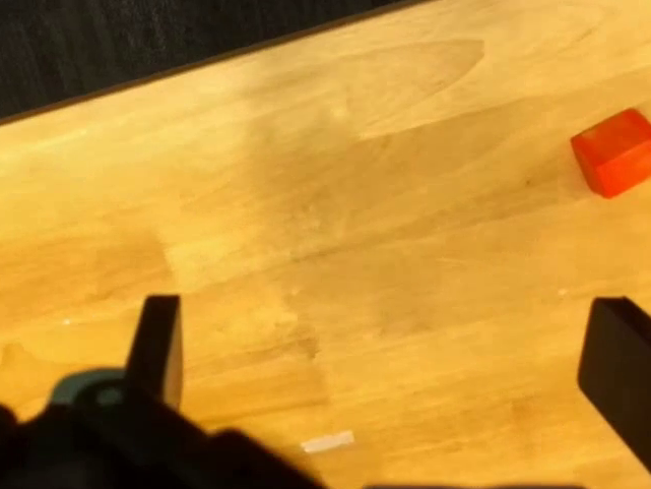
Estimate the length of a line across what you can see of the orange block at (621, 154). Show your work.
Real span ~ 4.5 cm
Edge pixels: (604, 120), (636, 184)
Apparent span = sqrt((636 - 604)**2 + (184 - 120)**2) = 72 px
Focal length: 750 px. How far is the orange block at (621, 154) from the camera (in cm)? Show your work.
Distance = focal length * real span / apparent span = 750 * 4.5 / 72 = 46.9 cm
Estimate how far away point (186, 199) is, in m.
0.503
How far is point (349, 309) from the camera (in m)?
0.541
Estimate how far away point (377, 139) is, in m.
0.479
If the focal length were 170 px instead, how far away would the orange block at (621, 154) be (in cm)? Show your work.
Distance = focal length * real span / apparent span = 170 * 4.5 / 72 = 10.6 cm
